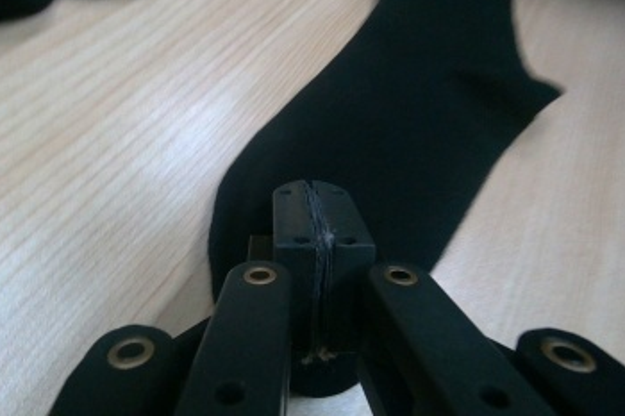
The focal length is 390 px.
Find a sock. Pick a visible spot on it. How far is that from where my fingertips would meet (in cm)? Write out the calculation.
Where the fingertips would meet: pixel (304, 227), depth ≈ 11.4 cm
Sock: pixel (418, 122), depth ≈ 15.7 cm
Forward = object depth - fingertip depth = 15.7 - 11.4 = 4.3 cm
Right of the fingertips ≈ 5.0 cm
Down from the fingertips ≈ -4.0 cm
Distance = √(forward² + right² + down²) = √(4.3² + 5.0² + (-4.0)²) = 7.7 cm
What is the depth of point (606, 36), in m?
0.216
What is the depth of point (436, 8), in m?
0.193
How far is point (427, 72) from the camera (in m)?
0.170
